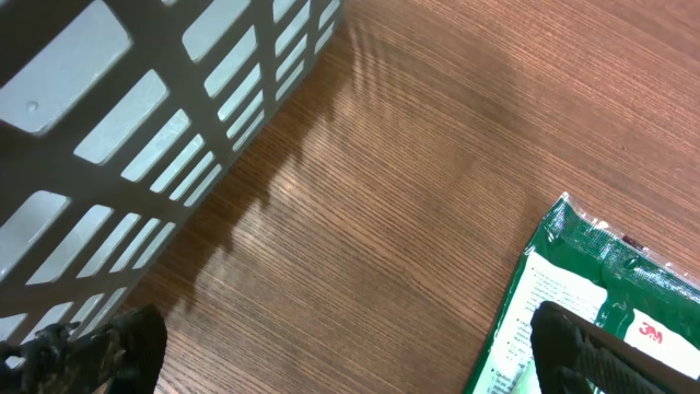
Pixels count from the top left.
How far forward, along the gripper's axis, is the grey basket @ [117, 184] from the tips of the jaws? 0.8 in.
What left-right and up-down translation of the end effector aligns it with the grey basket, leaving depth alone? Left: 2.6 in, up: 1.3 in.
